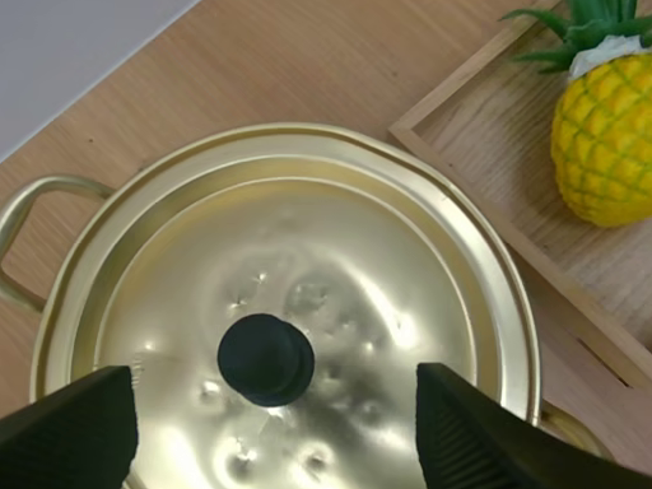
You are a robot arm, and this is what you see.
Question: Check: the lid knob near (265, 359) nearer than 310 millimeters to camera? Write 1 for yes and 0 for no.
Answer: 1

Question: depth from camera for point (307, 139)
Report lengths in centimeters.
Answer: 18.3 centimeters

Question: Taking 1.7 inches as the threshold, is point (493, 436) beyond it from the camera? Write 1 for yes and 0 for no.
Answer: 1

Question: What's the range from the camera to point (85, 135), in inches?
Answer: 11.0 inches

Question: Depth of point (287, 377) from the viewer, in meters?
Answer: 0.140 meters

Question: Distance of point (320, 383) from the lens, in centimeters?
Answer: 15.8 centimeters

